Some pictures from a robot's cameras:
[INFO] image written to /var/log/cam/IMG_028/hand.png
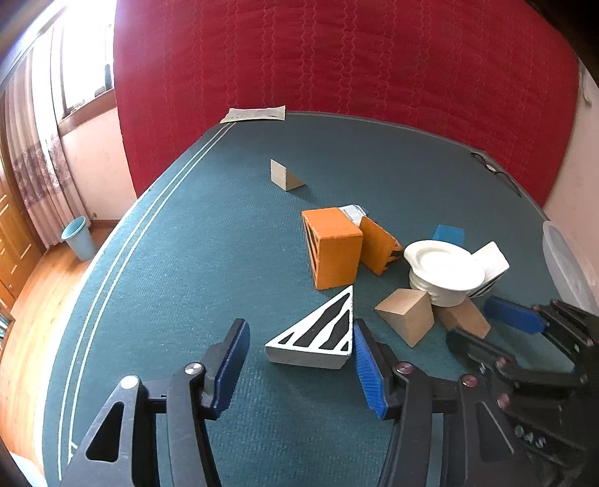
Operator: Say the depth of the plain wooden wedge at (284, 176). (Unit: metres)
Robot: 0.218 m.
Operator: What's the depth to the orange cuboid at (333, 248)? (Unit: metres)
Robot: 0.139 m.
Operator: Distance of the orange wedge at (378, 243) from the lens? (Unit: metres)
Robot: 0.150 m.
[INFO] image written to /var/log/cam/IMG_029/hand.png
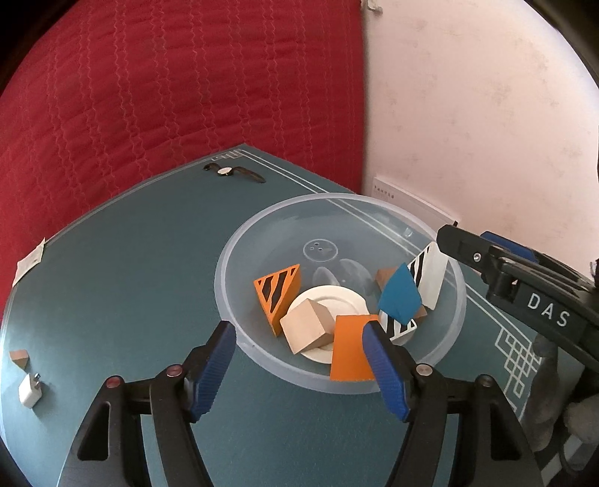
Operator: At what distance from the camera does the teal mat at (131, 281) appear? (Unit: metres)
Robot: 0.221 m.
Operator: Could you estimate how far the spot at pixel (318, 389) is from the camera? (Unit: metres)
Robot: 0.119 m.
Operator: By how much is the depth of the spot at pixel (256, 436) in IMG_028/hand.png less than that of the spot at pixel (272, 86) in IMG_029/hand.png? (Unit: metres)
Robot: 0.398 m.
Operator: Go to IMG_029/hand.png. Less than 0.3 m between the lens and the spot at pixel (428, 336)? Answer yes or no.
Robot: Yes.
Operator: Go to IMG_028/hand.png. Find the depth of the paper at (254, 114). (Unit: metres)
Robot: 0.435 m.
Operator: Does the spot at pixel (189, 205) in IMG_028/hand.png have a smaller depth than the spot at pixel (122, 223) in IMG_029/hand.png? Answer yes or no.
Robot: Yes.
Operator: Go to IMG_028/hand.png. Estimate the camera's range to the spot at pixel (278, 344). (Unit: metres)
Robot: 0.109 m.
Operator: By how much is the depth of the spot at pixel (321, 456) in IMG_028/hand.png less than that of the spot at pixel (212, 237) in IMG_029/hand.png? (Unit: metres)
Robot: 0.186 m.
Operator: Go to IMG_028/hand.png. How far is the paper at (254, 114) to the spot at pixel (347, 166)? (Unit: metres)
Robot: 0.309 m.
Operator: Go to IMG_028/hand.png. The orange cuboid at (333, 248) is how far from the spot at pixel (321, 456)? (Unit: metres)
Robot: 0.120 m.
